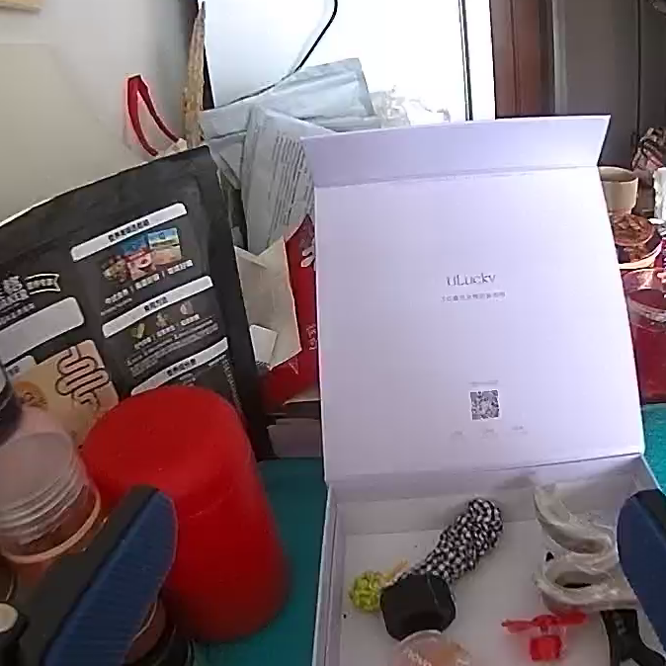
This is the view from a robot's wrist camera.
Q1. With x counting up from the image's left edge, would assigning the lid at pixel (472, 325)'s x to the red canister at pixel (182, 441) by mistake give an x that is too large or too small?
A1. too large

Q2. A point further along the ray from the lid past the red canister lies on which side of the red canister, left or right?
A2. left

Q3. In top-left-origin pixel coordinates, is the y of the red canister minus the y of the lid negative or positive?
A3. positive

